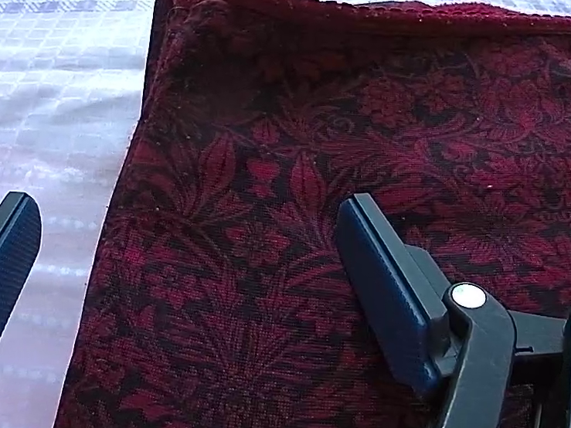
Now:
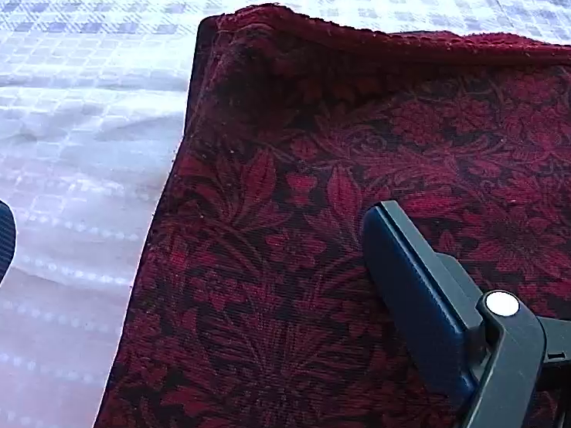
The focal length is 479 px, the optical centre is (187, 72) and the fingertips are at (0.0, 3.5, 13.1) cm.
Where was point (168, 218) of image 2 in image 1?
[123, 211]
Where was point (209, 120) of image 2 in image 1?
[162, 104]
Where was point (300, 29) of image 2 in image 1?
[260, 3]
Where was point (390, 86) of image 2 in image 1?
[357, 62]
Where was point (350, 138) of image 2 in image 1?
[315, 120]
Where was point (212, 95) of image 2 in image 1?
[167, 77]
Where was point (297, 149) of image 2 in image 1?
[259, 132]
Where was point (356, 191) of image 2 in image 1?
[320, 183]
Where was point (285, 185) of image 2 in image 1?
[246, 173]
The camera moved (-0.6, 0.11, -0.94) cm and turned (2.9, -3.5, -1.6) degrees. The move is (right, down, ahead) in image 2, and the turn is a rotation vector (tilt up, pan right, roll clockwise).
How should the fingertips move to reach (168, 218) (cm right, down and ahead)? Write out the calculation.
Same point in image 1: (123, 211)
Lens distortion: too large to triangulate
Depth by eye ≈ 13.6 cm
Right of the camera ≈ -0.6 cm
Down from the camera ≈ 4.3 cm
Offset = (right, down, depth) - fingertips = (-0.6, 4.3, 13.6) - (0.0, 3.5, 13.1) = (-0.6, 0.8, 0.5) cm
Is that point where the fingertips would close? yes
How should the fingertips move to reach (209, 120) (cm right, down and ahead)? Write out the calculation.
Same point in image 1: (162, 104)
Lens distortion: small
Corrected for the turn = (162, 104) rotated by (-2.9, 3.5, 1.6) degrees = (190, 128)
Disparity in x = 190 - 209 = -19 px
Pixels from centre = 190 - 187 = 3 px
Depth = (focal length · move right - pixels from centre · move ahead) / disparity = (479 · (-0.6) - 3 · (-0.94)) / (-19) = (-287.4 - (-2.82)) / (-19) = -284.58 / (-19) = 15.0 cm
Right of the camera = (x - centre x) · depth / focal length = (209 - 187) · 15.0 / 479 = 0.7 cm
Down from the camera = (y - centre y) · depth / focal length = (120 - 72) · 15.0 / 479 = 1.5 cm
Offset = (right, down, depth) - fingertips = (0.7, 1.5, 15.0) - (0.0, 3.5, 13.1) = (0.7, -2.0, 1.9) cm
Is that point where the fingertips would close? no
